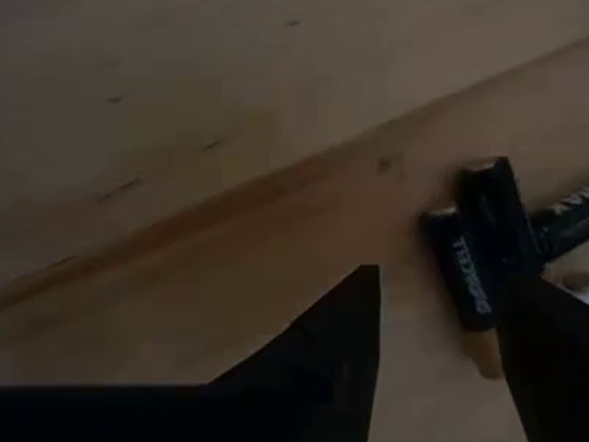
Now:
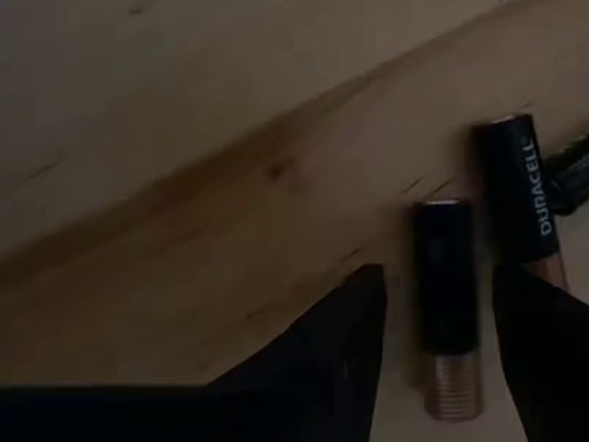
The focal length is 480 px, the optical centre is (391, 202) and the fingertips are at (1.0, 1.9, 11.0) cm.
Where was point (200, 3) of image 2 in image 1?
[338, 24]
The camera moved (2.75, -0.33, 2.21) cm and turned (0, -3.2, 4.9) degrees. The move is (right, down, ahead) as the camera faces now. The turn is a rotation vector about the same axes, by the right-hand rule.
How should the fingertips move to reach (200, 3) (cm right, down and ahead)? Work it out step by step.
In image 1: (338, 24)
Lens distortion: small
Without the rotation = (338, 24) rotated by (0, 3.2, -4.9) degrees = (350, 29)
Parallax in x = 350 - 200 = 150 px
Pixels from centre = 350 - 391 = -41 px
Depth = (focal length * move right - pixels from centre * move ahead) / parallax = (480 * 2.75 - (-41) * 2.21) / 150 = (1320 - (-90.61)) / 150 = 1410.61 / 150 = 9.4 cm
Right of the camera = (x - centre x) * depth / focal length = (200 - 391) * 9.4 / 480 = -3.7 cm
Down from the camera = (y - centre y) * depth / focal length = (3 - 202) * 9.4 / 480 = -3.9 cm
From the fingertips = (right, down, depth) - fingertips = (-3.7, -3.9, 9.4) - (1.0, 1.9, 11.0) = (-4.7, -5.8, -1.6) cm
Would closing now pinch that exact spot? no
